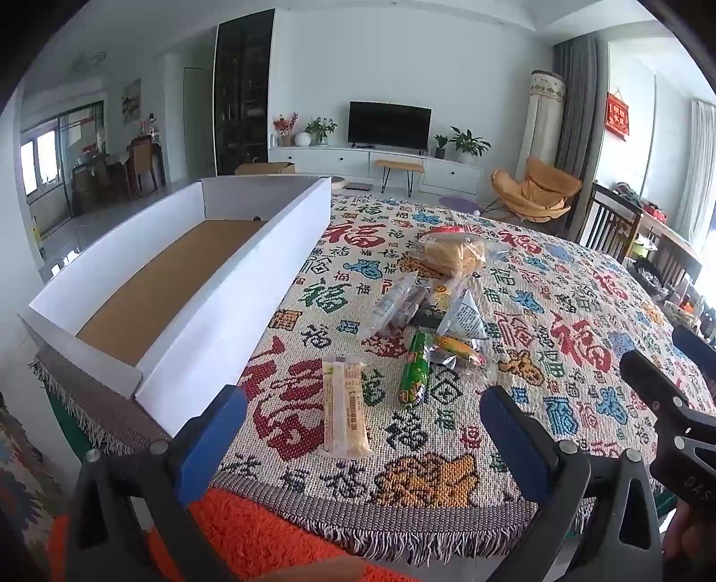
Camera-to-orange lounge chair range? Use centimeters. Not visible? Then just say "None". 193 cm, roughly.
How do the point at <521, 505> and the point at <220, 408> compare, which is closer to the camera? I'd say the point at <220, 408>.
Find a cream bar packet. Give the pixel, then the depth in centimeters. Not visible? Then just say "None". <345, 404>, 21 cm
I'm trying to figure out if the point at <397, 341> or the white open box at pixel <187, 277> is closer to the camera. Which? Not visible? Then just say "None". That's the point at <397, 341>.
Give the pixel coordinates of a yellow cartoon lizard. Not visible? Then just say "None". None
